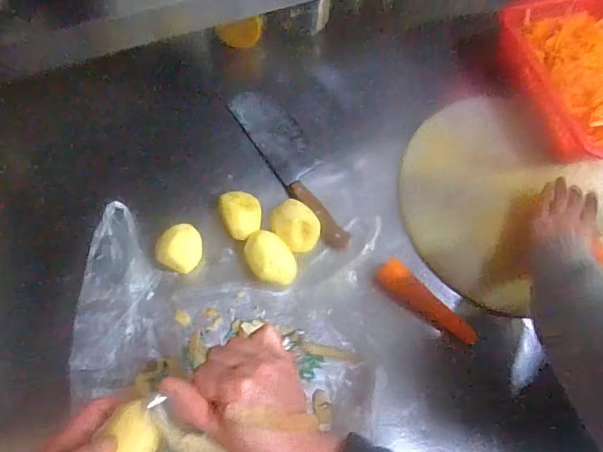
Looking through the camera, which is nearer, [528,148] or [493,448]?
[493,448]

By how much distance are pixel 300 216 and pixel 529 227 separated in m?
0.315

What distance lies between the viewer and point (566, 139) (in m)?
0.624

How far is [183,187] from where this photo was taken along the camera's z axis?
0.652 metres

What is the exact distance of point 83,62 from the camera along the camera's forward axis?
22.84 inches

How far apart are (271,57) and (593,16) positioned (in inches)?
19.11

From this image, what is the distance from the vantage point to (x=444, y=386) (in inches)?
23.00

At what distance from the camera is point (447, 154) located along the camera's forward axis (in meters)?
0.670

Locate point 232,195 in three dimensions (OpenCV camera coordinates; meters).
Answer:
(-0.096, -0.043, 0.608)

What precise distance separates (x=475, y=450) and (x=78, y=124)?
68.1 cm

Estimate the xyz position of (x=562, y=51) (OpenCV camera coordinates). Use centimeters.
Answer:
(37.7, -25.3, 63.5)

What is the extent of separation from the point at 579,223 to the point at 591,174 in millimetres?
114

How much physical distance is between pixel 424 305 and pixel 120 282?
410 millimetres

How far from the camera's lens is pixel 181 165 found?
658mm

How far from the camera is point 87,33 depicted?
573mm

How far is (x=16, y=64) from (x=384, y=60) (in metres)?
0.526

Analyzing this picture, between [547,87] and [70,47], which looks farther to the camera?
[547,87]

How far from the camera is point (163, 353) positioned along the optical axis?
0.560m

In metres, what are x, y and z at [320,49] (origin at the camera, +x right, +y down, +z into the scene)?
(0.032, -0.291, 0.719)

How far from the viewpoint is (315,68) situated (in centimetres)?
72.7
